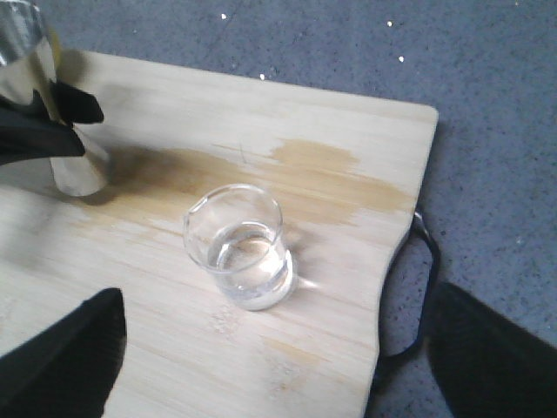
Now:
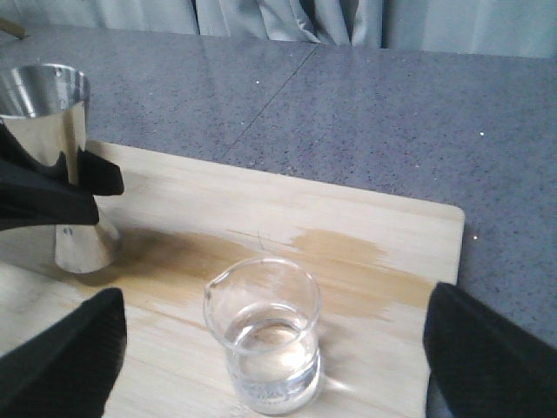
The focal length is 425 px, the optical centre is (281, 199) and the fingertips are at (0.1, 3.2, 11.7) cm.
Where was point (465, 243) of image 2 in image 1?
[437, 144]
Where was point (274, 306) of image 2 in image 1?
[248, 225]
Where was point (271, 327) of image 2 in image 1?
[250, 239]
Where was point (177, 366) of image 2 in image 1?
[174, 273]
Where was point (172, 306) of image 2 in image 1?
[167, 221]
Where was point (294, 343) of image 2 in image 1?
[270, 252]
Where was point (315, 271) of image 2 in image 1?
[292, 182]
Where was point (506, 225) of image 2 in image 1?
[481, 121]
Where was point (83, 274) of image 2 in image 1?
[85, 196]
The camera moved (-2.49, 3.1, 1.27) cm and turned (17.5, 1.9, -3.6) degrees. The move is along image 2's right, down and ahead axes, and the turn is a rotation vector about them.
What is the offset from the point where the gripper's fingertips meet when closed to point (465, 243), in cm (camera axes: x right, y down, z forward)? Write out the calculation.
Same point in image 1: (437, 144)
Lens distortion: small
Without the rotation = (437, 144) rotated by (-17.5, -1.9, 3.6) degrees = (422, 284)
Disparity in x = 422 − 465 = -43 px
Pixels from centre = 422 − 281 = 141 px
Depth = (focal length × move right − pixels from centre × move ahead) / disparity = (425 × (-2.49) − 141 × 1.27) / (-43) = (-1058.25 − 179.07) / (-43) = -1237.32 / (-43) = 28.8 cm
Right of the camera ≈ 12.3 cm
Down from the camera ≈ 2.9 cm
From the fingertips = (right, down, depth) − fingertips = (12.3, 2.9, 28.8) − (0.1, 3.2, 11.7) = (12.2, -0.3, 17.1) cm
Would the fingertips close on that exact spot? no
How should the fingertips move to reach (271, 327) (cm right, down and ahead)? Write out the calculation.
Same point in image 1: (250, 239)
Lens distortion: small
Without the rotation = (250, 239) rotated by (-17.5, -1.9, 3.6) degrees = (226, 376)
Disparity in y = 376 − 327 = 49 px
Pixels from centre = 376 − 199 = 177 px
Depth = (focal length × move down − pixels from centre × move ahead) / disparity = (425 × 3.1 − 177 × 1.27) / 49 = (1317.5 − 224.79) / 49 = 1092.71 / 49 = 22.3 cm
Right of the camera = (x − centre x) × depth / focal length = (271 − 281) × 22.3 / 425 = -0.5 cm
Down from the camera = (y − centre y) × depth / focal length = (327 − 199) × 22.3 / 425 = 6.7 cm
From the fingertips = (right, down, depth) − fingertips = (-0.5, 6.7, 22.3) − (0.1, 3.2, 11.7) = (-0.6, 3.5, 10.6) cm
Would the fingertips close on that exact spot? no
